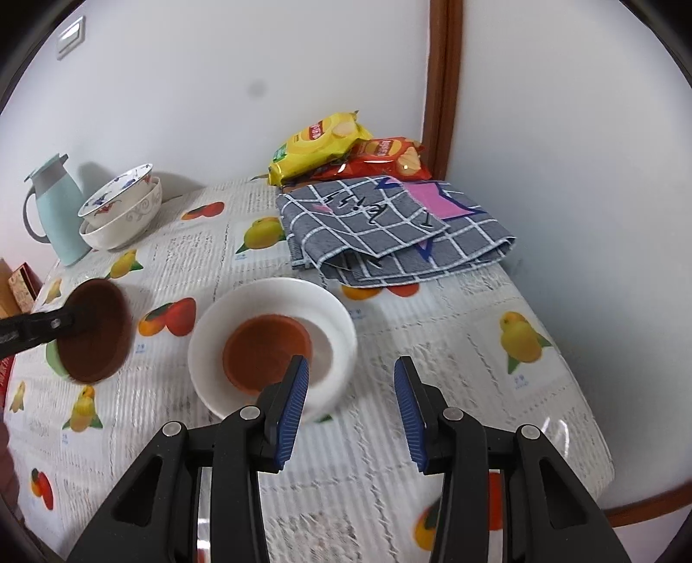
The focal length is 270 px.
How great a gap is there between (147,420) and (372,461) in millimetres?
206

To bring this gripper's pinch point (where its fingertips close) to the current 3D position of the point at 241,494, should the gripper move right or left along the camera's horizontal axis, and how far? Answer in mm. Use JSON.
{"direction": "left", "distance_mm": 27}

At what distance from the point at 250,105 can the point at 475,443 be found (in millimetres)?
585

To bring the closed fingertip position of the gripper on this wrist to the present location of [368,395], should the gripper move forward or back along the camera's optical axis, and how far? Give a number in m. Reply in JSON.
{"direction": "forward", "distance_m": 0.077}

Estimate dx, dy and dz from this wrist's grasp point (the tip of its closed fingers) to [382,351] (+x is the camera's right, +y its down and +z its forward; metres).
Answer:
(0.027, 0.013, 0.103)

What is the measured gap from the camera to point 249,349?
0.637 feet

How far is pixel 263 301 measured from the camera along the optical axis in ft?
0.694

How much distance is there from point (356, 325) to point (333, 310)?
0.196 feet

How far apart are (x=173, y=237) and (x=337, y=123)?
0.323 metres

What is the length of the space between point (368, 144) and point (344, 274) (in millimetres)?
294

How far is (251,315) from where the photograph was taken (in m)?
0.209

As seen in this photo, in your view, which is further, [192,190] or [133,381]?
[192,190]

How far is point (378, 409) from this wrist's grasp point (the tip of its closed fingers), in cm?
8.9

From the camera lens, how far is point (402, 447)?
0.176m

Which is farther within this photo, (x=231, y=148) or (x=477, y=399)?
(x=231, y=148)

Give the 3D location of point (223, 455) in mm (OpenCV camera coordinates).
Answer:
(-34, 43, 56)

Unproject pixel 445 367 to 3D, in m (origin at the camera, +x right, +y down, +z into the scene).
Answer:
(0.082, 0.063, 0.217)

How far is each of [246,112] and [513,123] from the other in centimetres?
49.5

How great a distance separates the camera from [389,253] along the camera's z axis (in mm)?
289

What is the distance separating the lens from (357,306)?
26.5 cm

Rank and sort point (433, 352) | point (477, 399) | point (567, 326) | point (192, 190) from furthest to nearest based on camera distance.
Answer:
point (192, 190) → point (567, 326) → point (433, 352) → point (477, 399)

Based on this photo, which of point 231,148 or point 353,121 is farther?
point 231,148

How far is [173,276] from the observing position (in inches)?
11.61

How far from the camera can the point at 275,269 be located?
0.989 feet

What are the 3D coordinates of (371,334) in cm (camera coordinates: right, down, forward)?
(1.8, 3.6, 24.4)

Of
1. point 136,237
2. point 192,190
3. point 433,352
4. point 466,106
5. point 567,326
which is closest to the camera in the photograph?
point 433,352

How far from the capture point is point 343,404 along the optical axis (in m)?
0.201
